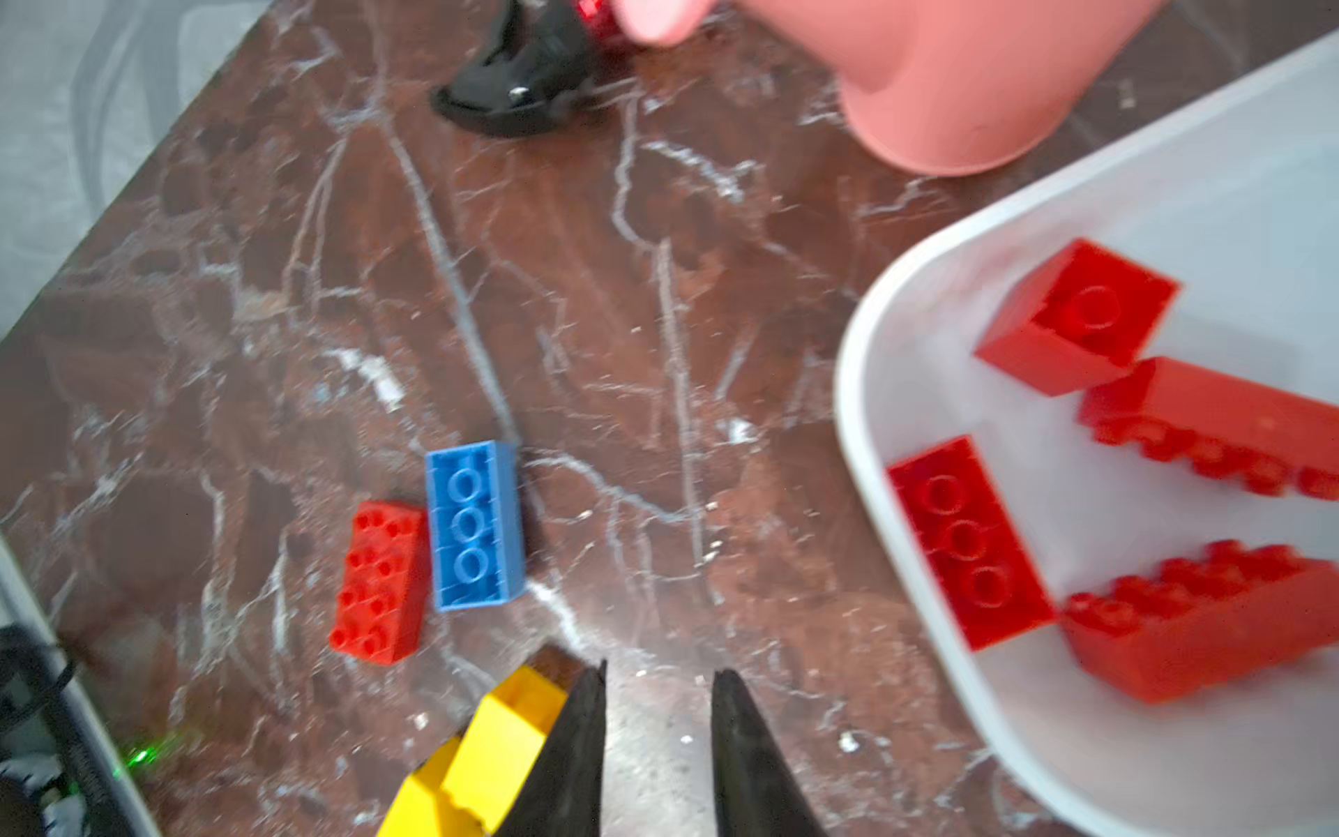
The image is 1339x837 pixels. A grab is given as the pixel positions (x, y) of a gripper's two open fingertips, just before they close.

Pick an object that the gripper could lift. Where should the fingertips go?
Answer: [[481, 428], [494, 621]]

